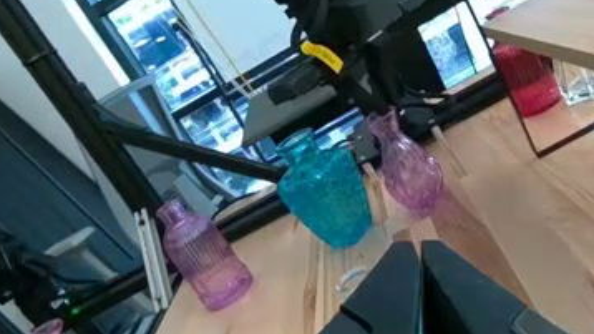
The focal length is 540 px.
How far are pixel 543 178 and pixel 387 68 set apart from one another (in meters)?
0.18

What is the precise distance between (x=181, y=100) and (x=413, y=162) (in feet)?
10.54

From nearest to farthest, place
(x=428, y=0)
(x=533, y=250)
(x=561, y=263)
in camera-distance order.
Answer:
1. (x=561, y=263)
2. (x=533, y=250)
3. (x=428, y=0)

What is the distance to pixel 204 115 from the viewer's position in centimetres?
361.6

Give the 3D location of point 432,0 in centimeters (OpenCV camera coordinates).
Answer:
(27.7, -33.8, 107.1)

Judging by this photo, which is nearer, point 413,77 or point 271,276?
point 271,276

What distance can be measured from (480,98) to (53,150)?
339.3 centimetres

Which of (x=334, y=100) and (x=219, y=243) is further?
(x=334, y=100)

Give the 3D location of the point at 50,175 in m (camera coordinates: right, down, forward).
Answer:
(-1.480, 0.051, 3.487)

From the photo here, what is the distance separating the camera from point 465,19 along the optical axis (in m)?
1.12

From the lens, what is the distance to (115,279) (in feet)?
2.92

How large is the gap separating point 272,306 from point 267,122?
0.67m

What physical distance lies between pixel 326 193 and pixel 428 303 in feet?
1.57

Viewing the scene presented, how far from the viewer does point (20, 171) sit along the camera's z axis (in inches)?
130.66

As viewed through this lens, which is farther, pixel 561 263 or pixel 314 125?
pixel 314 125

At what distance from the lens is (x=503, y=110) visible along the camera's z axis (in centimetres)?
67.7

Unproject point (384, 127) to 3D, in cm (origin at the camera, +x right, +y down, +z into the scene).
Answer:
(9.2, -4.1, 55.4)

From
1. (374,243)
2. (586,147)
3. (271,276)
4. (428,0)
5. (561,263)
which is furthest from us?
(428,0)

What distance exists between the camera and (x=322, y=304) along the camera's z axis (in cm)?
50.8

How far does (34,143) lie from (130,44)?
840 millimetres

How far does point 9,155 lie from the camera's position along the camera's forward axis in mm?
3325

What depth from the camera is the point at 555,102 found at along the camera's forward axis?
1.989 feet

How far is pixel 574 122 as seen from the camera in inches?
21.14
